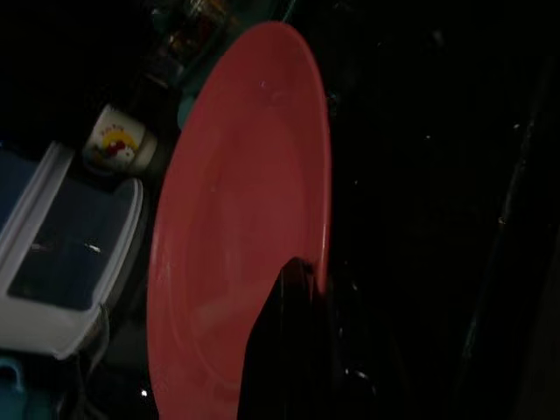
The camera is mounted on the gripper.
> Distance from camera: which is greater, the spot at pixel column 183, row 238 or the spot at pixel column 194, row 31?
spot at pixel column 194, row 31
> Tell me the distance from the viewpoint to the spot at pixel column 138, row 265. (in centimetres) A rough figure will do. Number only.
39
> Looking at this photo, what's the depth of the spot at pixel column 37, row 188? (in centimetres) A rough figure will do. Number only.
36
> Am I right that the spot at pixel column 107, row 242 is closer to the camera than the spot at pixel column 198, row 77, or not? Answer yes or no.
No.
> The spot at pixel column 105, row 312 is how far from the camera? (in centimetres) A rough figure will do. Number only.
38
